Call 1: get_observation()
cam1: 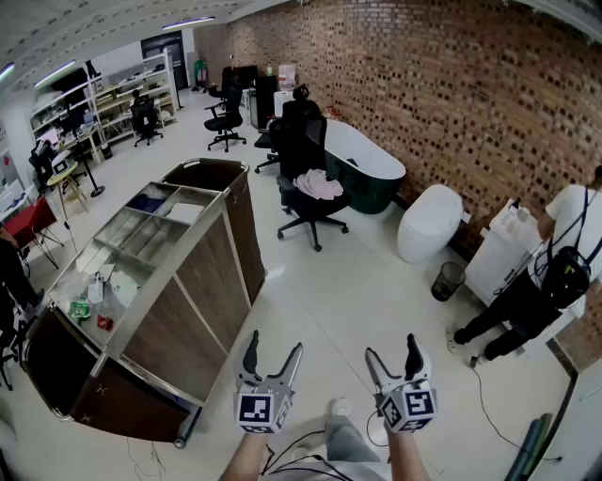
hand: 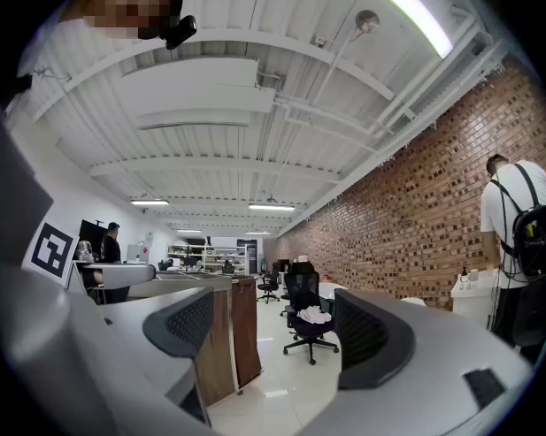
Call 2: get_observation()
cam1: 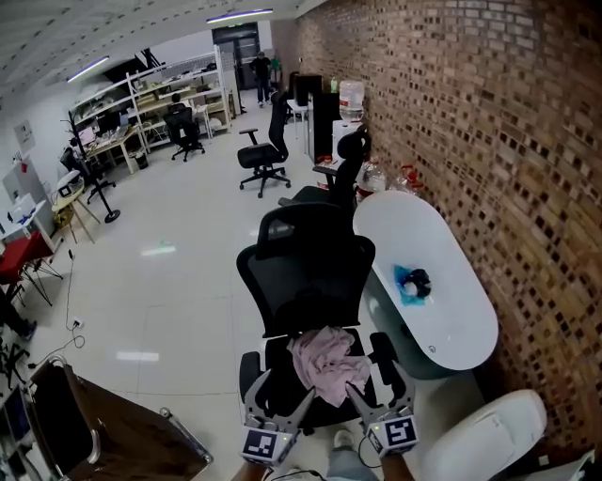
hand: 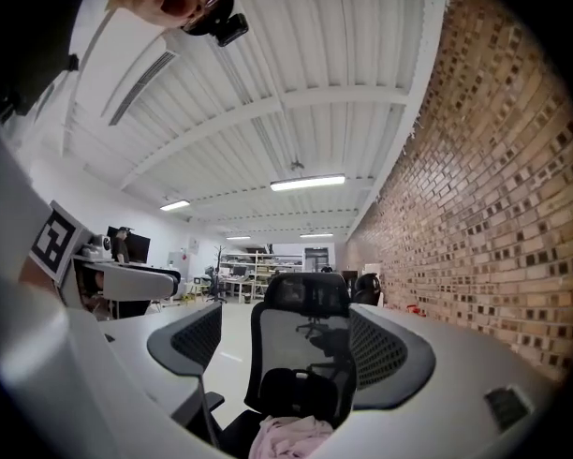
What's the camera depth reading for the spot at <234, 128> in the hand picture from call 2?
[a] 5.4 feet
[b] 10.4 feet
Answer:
a
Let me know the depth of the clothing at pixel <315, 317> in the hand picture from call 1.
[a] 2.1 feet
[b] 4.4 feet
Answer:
b
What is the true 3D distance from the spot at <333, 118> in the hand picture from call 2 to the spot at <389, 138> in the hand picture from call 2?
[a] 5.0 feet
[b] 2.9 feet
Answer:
b
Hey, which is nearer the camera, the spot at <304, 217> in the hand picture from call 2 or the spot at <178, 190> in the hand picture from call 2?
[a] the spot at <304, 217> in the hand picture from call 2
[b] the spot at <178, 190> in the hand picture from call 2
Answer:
b
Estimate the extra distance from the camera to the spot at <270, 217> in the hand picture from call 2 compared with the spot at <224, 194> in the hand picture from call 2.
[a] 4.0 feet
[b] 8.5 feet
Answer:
a
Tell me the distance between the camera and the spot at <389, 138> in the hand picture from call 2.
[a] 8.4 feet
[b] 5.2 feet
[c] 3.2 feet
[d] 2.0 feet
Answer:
b
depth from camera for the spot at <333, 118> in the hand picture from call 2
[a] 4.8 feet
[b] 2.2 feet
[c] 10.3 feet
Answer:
a
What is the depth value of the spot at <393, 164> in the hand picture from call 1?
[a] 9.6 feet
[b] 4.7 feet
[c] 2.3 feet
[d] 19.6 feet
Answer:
b
